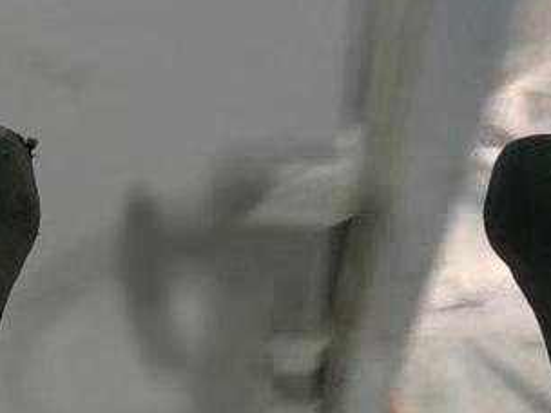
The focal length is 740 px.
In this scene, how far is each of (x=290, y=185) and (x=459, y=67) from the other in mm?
66

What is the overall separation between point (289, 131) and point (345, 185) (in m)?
0.031

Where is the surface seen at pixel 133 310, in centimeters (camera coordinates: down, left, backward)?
(4.3, 6.0, -31.5)

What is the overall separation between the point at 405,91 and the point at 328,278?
101mm

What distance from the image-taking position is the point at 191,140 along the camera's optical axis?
22.2cm

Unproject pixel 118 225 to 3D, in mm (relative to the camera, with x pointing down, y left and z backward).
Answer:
(7, 56, -262)

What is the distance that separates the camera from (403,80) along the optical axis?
206 mm

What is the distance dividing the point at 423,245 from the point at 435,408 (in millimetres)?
669

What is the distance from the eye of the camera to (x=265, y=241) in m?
0.267

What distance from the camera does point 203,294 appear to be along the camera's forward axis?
30.0 centimetres

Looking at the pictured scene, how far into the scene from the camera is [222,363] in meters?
0.353

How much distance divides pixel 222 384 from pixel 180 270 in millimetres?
109

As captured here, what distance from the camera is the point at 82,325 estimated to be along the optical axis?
328 mm

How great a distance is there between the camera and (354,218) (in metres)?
0.255

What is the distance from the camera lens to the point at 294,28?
0.626 feet

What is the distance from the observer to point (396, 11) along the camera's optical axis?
188mm

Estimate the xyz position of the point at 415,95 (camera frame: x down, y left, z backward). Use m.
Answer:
(-0.032, -0.039, -0.210)

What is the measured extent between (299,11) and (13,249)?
0.371 feet
